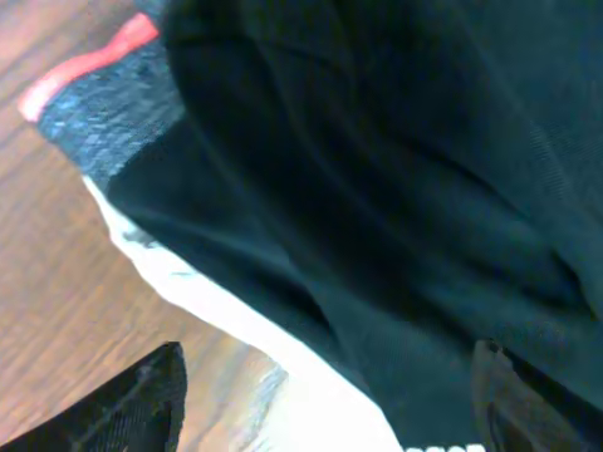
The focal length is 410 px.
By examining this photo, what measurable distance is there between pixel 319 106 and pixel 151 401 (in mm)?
114

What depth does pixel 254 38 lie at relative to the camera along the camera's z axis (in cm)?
14.3

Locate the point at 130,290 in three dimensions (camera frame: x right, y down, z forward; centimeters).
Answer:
(-8.9, 3.4, 21.7)

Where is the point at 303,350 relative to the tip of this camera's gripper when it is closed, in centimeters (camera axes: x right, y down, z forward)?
(-0.4, 1.7, 7.3)

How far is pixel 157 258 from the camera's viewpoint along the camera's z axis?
0.576ft

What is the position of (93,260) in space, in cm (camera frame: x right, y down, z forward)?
(-10.8, 1.8, 21.9)

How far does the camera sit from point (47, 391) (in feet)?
0.745

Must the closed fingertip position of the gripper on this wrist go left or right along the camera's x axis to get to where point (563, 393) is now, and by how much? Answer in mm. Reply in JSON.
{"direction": "right", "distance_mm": 38}

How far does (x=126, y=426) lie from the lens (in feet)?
0.231

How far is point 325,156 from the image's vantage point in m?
0.154

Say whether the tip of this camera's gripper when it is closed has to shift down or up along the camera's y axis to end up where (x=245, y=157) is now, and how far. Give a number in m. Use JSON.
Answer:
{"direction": "up", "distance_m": 0.059}

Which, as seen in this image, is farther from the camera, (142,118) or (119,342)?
(119,342)

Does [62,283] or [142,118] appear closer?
[142,118]

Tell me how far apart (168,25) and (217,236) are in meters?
0.077

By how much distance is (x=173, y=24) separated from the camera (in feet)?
0.470

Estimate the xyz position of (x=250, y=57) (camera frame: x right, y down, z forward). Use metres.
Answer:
(-0.018, -0.059, 0.143)

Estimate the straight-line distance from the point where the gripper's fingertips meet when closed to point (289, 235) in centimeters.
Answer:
6.4

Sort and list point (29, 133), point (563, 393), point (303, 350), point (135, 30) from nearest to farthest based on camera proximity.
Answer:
point (563, 393), point (135, 30), point (303, 350), point (29, 133)

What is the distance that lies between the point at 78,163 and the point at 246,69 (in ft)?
0.241

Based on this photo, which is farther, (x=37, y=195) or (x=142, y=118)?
(x=37, y=195)

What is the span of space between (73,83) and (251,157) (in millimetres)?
69

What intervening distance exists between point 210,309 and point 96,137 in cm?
8.1

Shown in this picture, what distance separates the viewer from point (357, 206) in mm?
154

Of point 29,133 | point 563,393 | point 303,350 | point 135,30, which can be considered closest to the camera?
point 563,393

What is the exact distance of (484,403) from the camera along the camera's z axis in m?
0.086

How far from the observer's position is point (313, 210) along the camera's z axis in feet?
0.499

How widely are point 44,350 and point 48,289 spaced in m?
0.034
